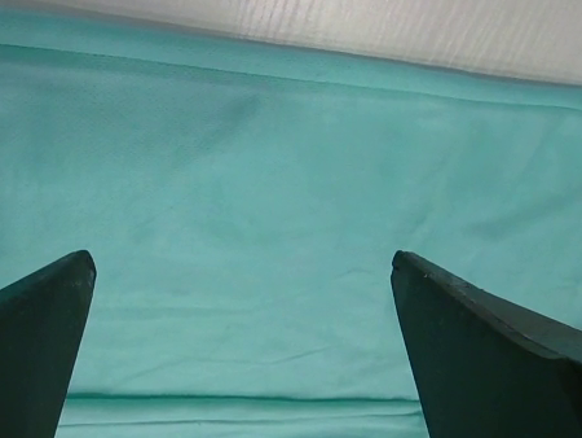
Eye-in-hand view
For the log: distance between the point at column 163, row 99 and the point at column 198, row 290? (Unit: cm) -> The distance is about 10.4cm.
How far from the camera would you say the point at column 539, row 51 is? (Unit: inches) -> It's roughly 9.0in from the lens.
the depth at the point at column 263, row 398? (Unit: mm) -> It's 325mm away.
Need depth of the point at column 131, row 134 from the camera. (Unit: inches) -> That's 7.5in.
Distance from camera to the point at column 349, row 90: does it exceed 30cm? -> Nope.
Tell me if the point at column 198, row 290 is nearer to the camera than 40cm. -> Yep.
